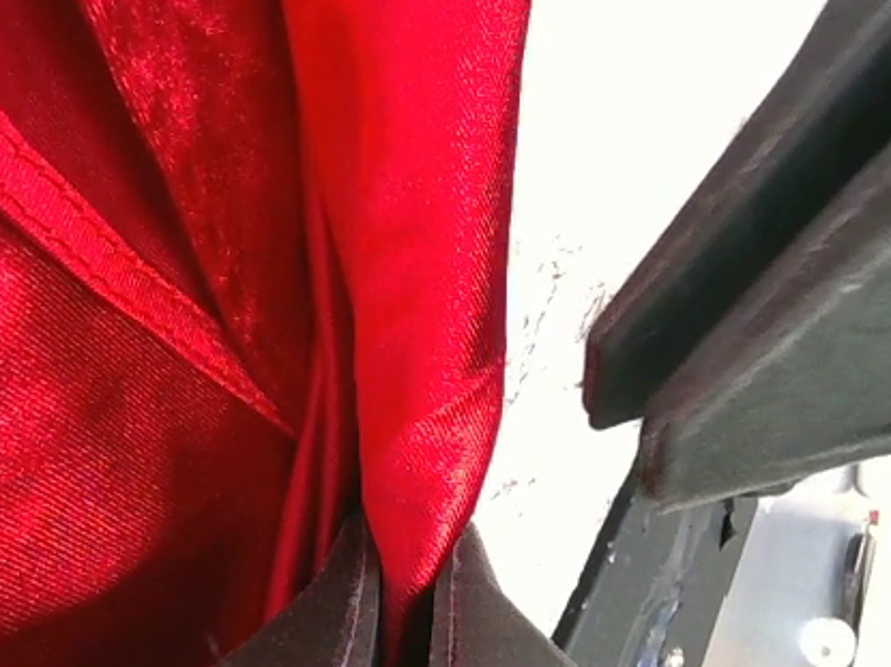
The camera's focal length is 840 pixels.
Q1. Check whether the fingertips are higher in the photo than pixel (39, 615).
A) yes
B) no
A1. A) yes

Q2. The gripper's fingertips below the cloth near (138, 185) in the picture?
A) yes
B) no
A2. A) yes

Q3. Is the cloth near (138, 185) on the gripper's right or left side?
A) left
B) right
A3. A) left

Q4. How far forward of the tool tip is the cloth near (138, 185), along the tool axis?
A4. 1.3 centimeters

